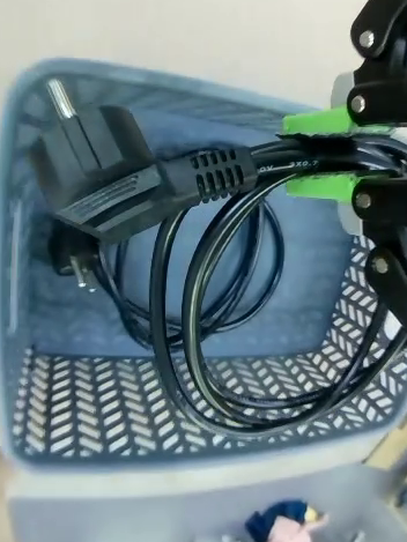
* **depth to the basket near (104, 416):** 0.272 metres.
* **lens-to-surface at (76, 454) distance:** 0.233 metres.
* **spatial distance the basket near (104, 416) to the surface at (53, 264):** 0.111 metres.
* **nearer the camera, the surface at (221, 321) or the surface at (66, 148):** The surface at (66, 148).
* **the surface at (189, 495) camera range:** 1.796 metres.
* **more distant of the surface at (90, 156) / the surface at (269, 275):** The surface at (269, 275).
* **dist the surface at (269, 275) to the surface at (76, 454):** 0.216 metres.
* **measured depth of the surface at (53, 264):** 0.274 metres.
